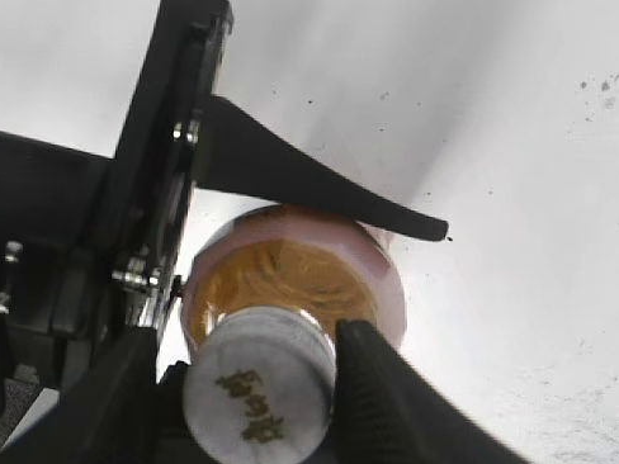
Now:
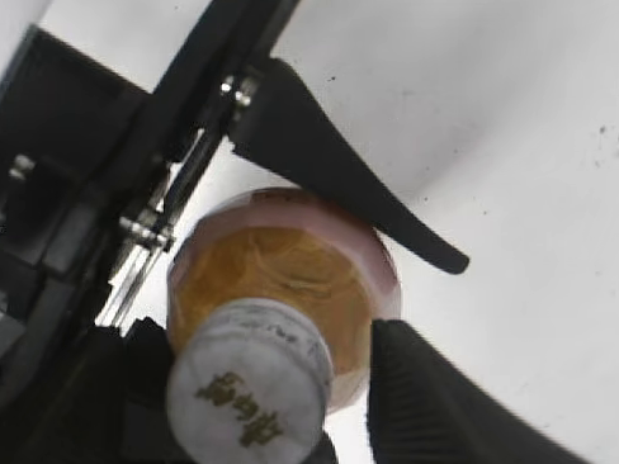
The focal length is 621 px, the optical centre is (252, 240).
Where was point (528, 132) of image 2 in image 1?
[509, 105]
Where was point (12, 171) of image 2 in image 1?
[7, 257]
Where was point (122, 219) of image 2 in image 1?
[114, 273]
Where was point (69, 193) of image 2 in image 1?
[60, 261]
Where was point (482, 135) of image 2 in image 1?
[465, 118]
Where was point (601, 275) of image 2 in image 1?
out of view
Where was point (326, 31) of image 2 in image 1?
[293, 58]
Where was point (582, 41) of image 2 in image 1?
[539, 6]
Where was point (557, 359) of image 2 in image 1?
[598, 317]
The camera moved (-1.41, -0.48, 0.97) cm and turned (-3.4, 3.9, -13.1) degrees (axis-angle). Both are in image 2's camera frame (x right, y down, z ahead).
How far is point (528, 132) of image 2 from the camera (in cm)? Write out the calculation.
Match in image 1: (509, 105)
Lens distortion: small
Without the rotation = (509, 105) rotated by (3.4, -3.9, 13.1) degrees = (491, 127)
Shift in x = 491 - 528 = -37 px
Pixels from centre = 491 - 252 = 239 px
Depth = (focal length * move right - pixels from centre * move ahead) / shift = (621 * (-1.41) - 239 * 0.97) / (-37) = (-875.61 - 231.83) / (-37) = -1107.44 / (-37) = 29.9 cm
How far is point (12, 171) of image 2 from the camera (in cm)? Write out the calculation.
Match in image 1: (7, 257)
Lens distortion: small
Without the rotation = (7, 257) rotated by (3.4, -3.9, 13.1) degrees = (-37, 158)
Shift in x = -37 - 12 = -49 px
Pixels from centre = -37 - 252 = -289 px
Depth = (focal length * move right - pixels from centre * move ahead) / shift = (621 * (-1.41) - (-289) * 0.97) / (-49) = (-875.61 - (-280.33)) / (-49) = -595.28 / (-49) = 12.1 cm
